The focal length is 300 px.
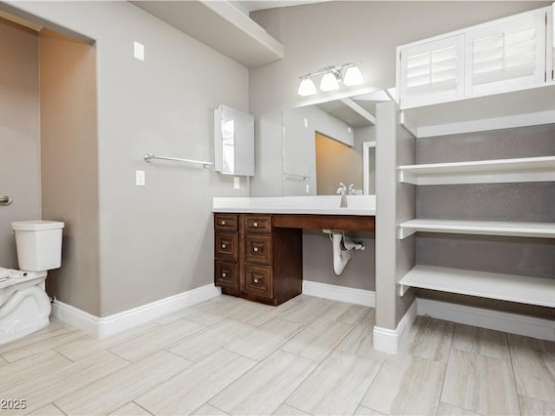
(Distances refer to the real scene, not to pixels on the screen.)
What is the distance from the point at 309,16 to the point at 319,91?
0.71 meters

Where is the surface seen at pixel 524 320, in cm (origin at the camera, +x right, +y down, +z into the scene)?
(162, 74, 196)

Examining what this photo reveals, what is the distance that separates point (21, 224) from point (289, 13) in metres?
2.87

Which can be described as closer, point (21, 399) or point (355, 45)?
point (21, 399)

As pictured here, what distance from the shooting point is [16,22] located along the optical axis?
8.08ft

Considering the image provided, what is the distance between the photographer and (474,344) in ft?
6.13

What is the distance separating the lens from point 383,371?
159 cm

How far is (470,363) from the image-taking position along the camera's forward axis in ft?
5.42

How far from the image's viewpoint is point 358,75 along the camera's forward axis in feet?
8.30

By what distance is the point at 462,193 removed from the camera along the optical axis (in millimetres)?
2144

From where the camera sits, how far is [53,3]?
181 cm

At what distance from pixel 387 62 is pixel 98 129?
2206 millimetres

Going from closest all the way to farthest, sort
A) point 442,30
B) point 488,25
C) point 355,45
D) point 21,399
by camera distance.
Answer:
point 21,399
point 488,25
point 442,30
point 355,45

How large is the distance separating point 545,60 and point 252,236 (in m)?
2.25

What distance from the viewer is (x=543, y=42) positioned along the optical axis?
1716mm

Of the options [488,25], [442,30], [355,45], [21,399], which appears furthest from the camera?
[355,45]

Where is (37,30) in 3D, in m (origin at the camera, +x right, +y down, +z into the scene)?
(-1.98, -1.47, 2.55)

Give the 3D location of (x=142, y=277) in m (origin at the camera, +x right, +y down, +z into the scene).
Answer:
(-1.01, 0.52, 2.28)

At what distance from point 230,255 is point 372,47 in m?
2.16

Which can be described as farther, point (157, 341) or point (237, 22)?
point (237, 22)

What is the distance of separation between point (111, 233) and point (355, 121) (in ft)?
6.72

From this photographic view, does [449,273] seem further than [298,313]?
No

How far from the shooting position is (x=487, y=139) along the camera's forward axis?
81.3 inches
